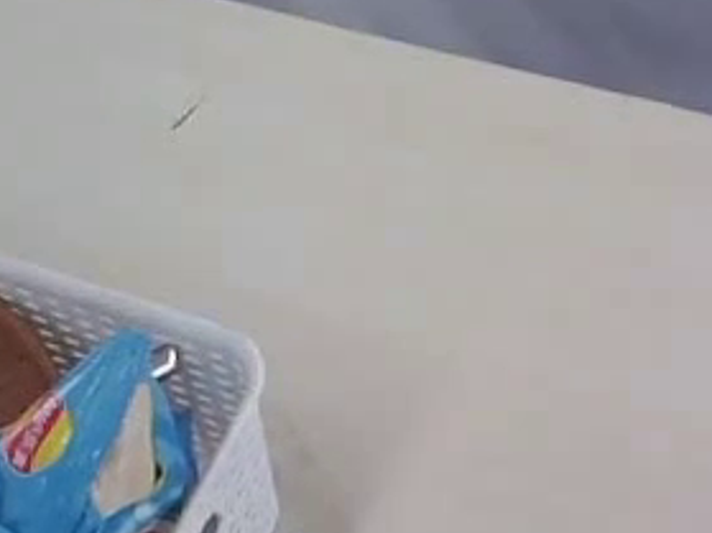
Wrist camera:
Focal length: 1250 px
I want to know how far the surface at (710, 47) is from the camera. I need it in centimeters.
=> ~87.7cm
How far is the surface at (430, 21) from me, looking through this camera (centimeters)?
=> ~99.6cm
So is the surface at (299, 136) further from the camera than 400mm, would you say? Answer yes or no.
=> Yes
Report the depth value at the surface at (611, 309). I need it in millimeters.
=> ~483mm
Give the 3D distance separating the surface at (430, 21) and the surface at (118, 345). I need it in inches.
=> ~27.6in
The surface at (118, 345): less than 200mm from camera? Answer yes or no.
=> No
